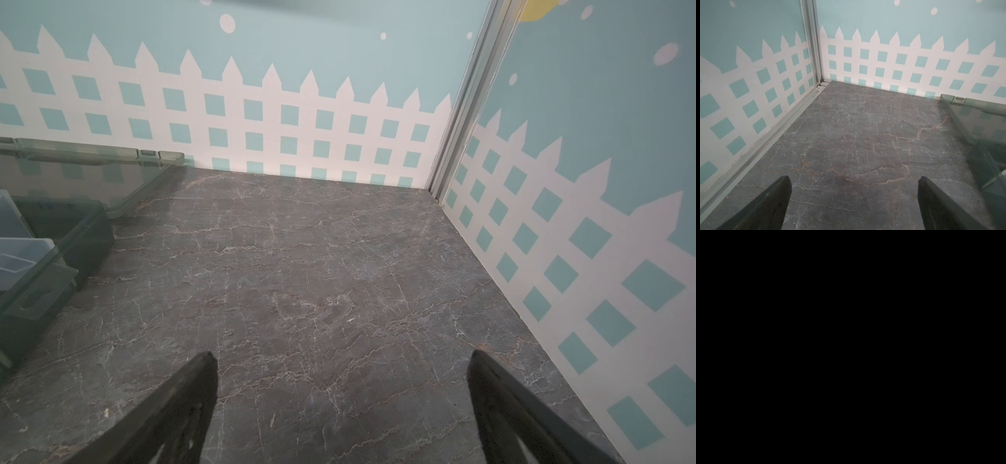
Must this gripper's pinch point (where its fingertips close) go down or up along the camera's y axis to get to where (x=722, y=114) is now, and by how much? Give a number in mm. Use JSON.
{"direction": "up", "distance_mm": 50}

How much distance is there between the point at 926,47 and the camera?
36.9 cm

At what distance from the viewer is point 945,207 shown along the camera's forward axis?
6.8 centimetres

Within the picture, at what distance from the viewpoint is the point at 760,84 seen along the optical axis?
301 millimetres

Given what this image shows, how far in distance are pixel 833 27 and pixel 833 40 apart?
0.036 meters

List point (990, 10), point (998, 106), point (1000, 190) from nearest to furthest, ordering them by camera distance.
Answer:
point (1000, 190) < point (990, 10) < point (998, 106)

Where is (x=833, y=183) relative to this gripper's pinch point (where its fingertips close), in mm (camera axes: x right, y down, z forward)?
(-31, 56, 117)

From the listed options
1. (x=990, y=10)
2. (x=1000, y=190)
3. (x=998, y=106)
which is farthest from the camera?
(x=998, y=106)

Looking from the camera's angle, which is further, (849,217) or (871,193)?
(871,193)

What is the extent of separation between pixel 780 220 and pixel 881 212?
0.479 ft

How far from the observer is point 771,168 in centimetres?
22.8

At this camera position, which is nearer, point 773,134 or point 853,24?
point 773,134

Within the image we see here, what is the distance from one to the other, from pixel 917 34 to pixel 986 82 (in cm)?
24.4

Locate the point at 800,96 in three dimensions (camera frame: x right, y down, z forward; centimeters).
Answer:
(-18.8, -6.5, 46.1)

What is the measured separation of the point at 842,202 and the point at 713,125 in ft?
0.861

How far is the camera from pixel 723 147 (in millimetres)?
256

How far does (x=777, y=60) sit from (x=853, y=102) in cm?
22.9

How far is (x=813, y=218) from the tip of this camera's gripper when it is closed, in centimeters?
13.0

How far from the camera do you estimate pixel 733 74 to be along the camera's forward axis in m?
0.244

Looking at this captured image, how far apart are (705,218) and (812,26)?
462 millimetres

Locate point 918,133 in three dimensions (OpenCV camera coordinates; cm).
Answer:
(15.2, 3.8, 29.8)

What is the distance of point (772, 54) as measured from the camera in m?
0.313

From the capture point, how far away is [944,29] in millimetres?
335

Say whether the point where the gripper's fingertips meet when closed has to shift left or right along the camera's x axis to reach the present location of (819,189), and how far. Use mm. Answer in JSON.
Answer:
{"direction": "left", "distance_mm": 53}

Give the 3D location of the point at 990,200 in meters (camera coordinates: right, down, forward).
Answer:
(0.202, 0.118, 0.192)

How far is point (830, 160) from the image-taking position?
0.242 metres

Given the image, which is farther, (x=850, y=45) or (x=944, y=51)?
(x=850, y=45)
